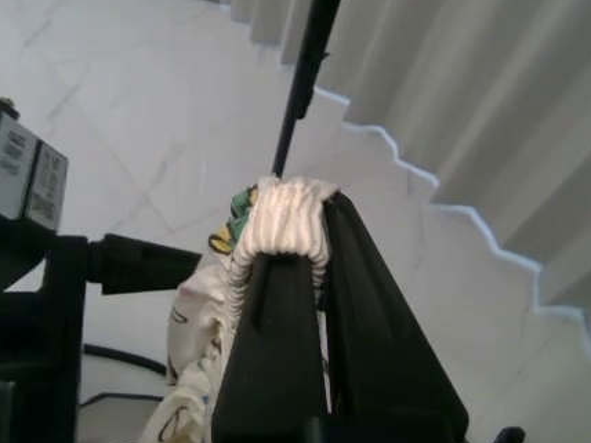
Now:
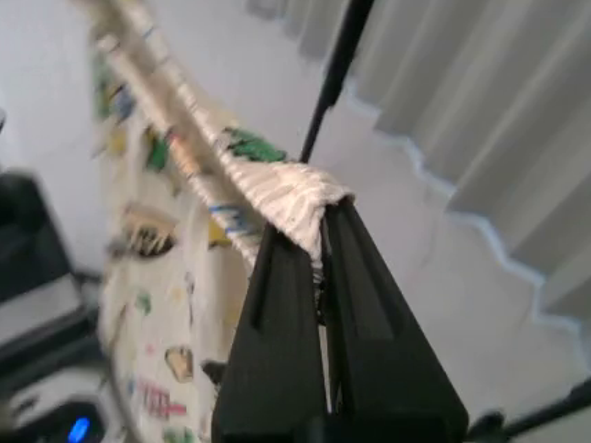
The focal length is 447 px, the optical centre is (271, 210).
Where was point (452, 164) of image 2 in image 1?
[431, 154]
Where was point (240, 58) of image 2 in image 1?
[188, 56]
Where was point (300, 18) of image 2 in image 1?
[248, 4]
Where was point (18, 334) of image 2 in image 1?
out of view
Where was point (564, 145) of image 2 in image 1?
[555, 127]
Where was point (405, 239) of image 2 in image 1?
[392, 242]
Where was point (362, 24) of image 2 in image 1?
[331, 21]
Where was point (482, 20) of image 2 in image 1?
out of view
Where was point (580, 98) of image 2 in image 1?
[571, 75]
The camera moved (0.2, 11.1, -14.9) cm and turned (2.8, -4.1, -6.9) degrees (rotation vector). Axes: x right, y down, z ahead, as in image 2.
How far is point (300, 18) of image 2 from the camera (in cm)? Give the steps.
Match in image 1: (248, 4)
Lens distortion: small
Corrected for the turn = (248, 4) rotated by (-2.8, 4.1, 6.9) degrees = (303, 30)
Shift in y = 30 - 18 = 12 px
Pixels from centre = 30 - 210 = -180 px
Depth = (focal length * move down - pixels from centre * move ahead) / shift = (447 * 11.1 - (-180) * (-14.9)) / 12 = (4961.7 - 2682) / 12 = 2279.7 / 12 = 190.0 cm
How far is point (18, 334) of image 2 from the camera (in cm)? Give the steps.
Match in image 1: out of view, so can't triangulate
Depth by eye ≈ 52.9 cm
